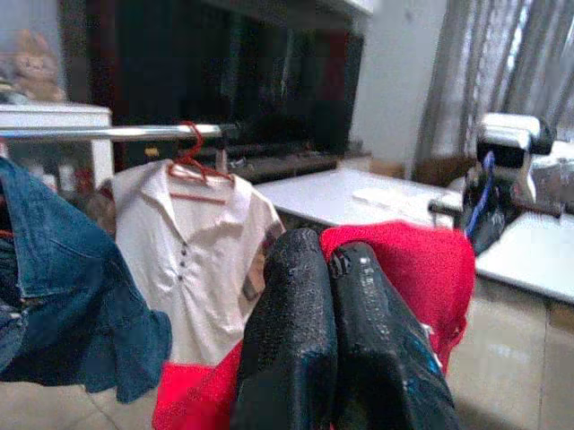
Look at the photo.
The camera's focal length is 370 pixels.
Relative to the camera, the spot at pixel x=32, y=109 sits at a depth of 40.4 inches.
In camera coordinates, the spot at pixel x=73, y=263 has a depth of 19.0 inches.
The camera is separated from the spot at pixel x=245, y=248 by 31.5 inches.
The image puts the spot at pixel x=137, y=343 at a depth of 23.1 inches.
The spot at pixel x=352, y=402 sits 2.4 inches from the camera.
